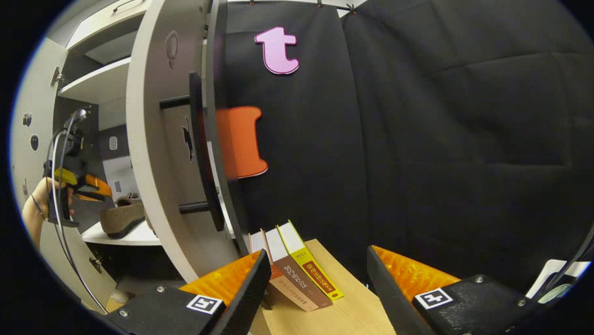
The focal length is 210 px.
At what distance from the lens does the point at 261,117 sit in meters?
0.857

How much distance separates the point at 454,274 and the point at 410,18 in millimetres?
1260

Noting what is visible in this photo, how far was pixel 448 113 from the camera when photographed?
57.0 cm

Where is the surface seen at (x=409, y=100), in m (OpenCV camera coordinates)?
(0.471, -0.313, 0.735)

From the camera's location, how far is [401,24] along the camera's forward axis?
63.6 cm

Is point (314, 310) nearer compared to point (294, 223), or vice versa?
point (314, 310)

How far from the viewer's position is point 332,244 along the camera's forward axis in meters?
0.999

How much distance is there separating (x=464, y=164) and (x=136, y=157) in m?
0.804

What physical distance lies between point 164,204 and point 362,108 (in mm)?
1031

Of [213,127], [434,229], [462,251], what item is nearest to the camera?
[213,127]

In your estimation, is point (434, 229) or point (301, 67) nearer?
point (434, 229)

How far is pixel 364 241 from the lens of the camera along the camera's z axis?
1049 millimetres

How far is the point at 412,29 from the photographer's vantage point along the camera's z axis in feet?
1.944

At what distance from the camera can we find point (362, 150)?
99.6 cm

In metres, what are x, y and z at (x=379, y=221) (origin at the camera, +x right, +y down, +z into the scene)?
(0.419, 0.323, 0.984)

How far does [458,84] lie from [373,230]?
0.894 m

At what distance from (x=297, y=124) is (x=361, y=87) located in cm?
42.4

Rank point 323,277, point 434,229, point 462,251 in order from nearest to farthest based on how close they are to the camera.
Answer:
point 323,277
point 462,251
point 434,229

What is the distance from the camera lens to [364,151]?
1008 millimetres

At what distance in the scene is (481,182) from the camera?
47.8 centimetres

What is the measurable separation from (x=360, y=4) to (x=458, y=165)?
46.12 inches

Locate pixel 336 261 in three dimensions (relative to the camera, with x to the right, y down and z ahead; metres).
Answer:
(0.136, 0.397, 0.681)

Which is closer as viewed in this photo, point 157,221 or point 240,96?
point 157,221
